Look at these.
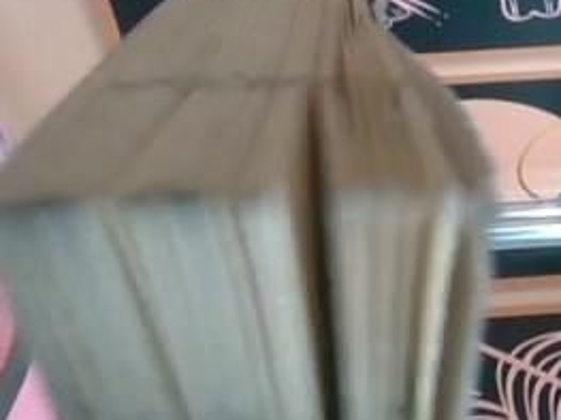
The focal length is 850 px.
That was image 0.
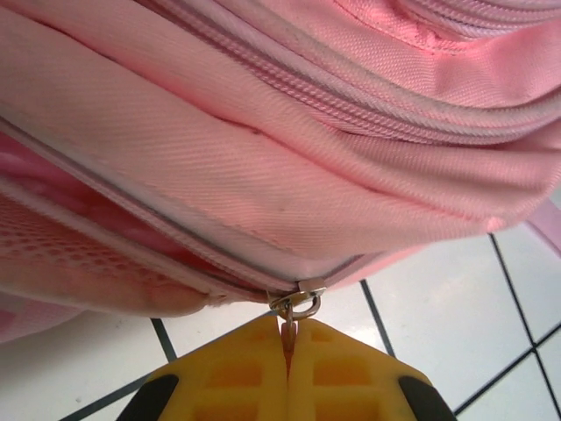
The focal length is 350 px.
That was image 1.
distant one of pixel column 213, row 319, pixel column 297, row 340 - Pixel column 213, row 319
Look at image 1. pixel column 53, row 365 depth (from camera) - 13 cm
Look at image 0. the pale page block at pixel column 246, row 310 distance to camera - 5 cm
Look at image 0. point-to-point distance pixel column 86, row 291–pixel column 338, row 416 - 2 cm
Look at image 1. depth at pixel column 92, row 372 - 14 cm
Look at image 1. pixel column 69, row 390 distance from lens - 13 cm
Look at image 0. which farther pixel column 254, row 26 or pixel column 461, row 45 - Pixel column 461, row 45
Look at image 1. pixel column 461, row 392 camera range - 20 cm
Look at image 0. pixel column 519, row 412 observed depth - 83 cm
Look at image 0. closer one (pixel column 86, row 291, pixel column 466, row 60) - Pixel column 86, row 291
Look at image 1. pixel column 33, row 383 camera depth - 13 cm
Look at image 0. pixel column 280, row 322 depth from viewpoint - 5 cm
